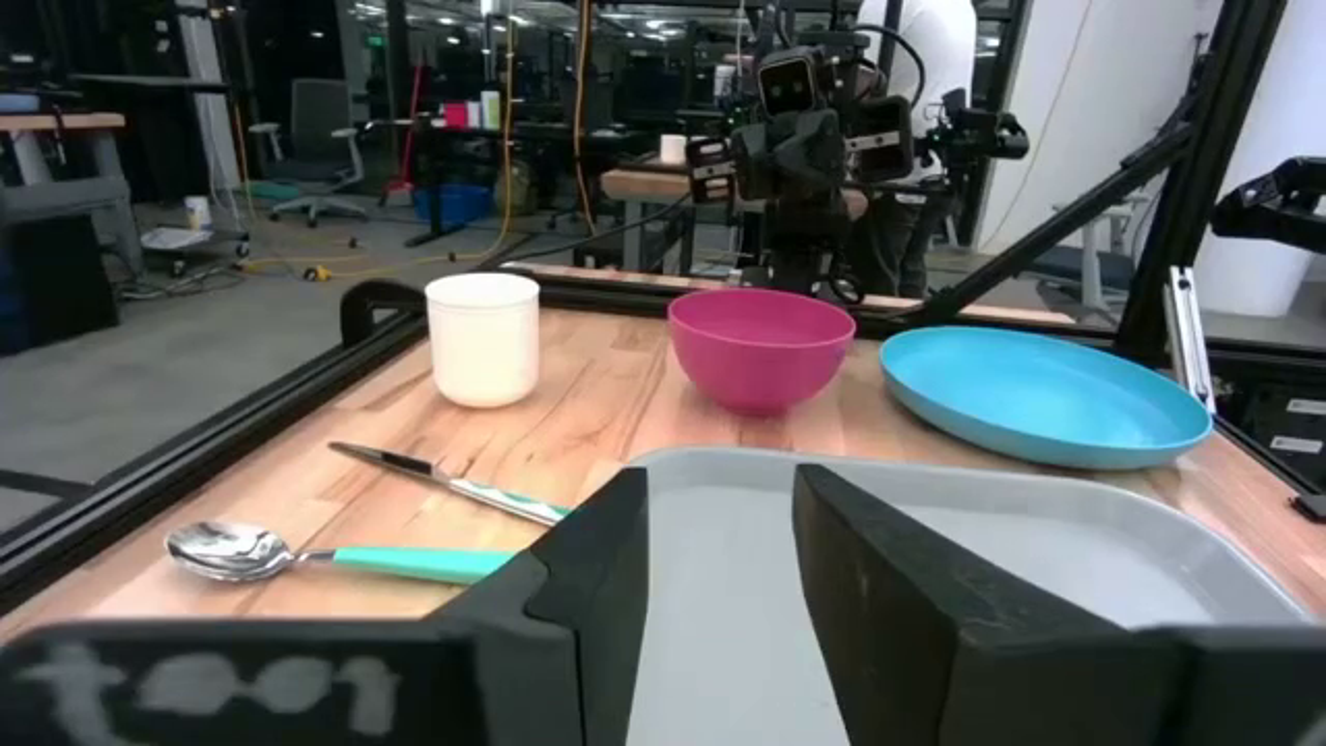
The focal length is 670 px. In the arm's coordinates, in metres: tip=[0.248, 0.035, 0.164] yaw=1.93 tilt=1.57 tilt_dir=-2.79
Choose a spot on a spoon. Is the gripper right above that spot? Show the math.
Spoon: at (237, 552)
Going straight down, the gripper lands: below the picture
Error right in the picture ≈ -0.214 m
Error up in the picture ≈ 0.183 m
Picture right, in the arm's axes = (cos(yaw), sin(yaw)) = (cos(1.93), sin(1.93)) = (-0.352, 0.936)
Picture up, in the arm's axes = (-sin(yaw), cos(yaw)) = (-0.936, -0.352)
Move = error right × picture right + error up × picture up = -0.214 × (-0.352, 0.936) + 0.183 × (-0.936, -0.352) = (-0.096, -0.265) m
Target = tip + move = (0.248, 0.035) + (-0.096, -0.265) = (0.152, -0.230) m
Distance to move = √((-0.096)² + (-0.265)²) = 0.282 m
Lined up (within 0.02 m)? 0.282 ≥ 0.02, so no
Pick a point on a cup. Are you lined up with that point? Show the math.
Cup: at (489, 361)
Going straight down, the gripper lands: below the picture
Error right in the picture ≈ -0.137 m
Error up in the picture ≈ 0.383 m
Picture right, in the arm's axes = (cos(yaw), sin(yaw)) = (cos(1.93), sin(1.93)) = (-0.352, 0.936)
Picture up, in the arm's axes = (-sin(yaw), cos(yaw)) = (-0.936, -0.352)
Move = error right × picture right + error up × picture up = -0.137 × (-0.352, 0.936) + 0.383 × (-0.936, -0.352) = (-0.310, -0.263) m
Target = tip + move = (0.248, 0.035) + (-0.310, -0.263) = (-0.062, -0.228) m
Distance to move = √((-0.310)² + (-0.263)²) = 0.407 m
Lined up (within 0.02 m)? 0.407 ≥ 0.02, so no
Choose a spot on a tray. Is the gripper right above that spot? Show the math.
Tray: at (1111, 550)
Going straight down, the gripper lands: below the picture
Error right in the picture ≈ 0.262 m
Error up in the picture ≈ 0.239 m
Picture right, in the arm's axes = (cos(yaw), sin(yaw)) = (cos(1.93), sin(1.93)) = (-0.352, 0.936)
Picture up, in the arm's axes = (-sin(yaw), cos(yaw)) = (-0.936, -0.352)
Move = error right × picture right + error up × picture up = 0.262 × (-0.352, 0.936) + 0.239 × (-0.936, -0.352) = (-0.316, 0.161) m
Target = tip + move = (0.248, 0.035) + (-0.316, 0.161) = (-0.068, 0.196) m
Distance to move = √((-0.316)² + 0.161²) = 0.355 m
Lined up (within 0.02 m)? 0.355 ≥ 0.02, so no
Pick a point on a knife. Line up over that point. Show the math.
Knife: at (523, 506)
Going straight down, the gripper lands: below the picture
Error right in the picture ≈ -0.086 m
Error up in the picture ≈ 0.249 m
Picture right, in the arm's axes = (cos(yaw), sin(yaw)) = (cos(1.93), sin(1.93)) = (-0.352, 0.936)
Picture up, in the arm's axes = (-sin(yaw), cos(yaw)) = (-0.936, -0.352)
Move = error right × picture right + error up × picture up = -0.086 × (-0.352, 0.936) + 0.249 × (-0.936, -0.352) = (-0.203, -0.168) m
Target = tip + move = (0.248, 0.035) + (-0.203, -0.168) = (0.045, -0.133) m
Distance to move = √((-0.203)² + (-0.168)²) = 0.264 m
Already lined up (within 0.02 m)? 0.264 ≥ 0.02, so no
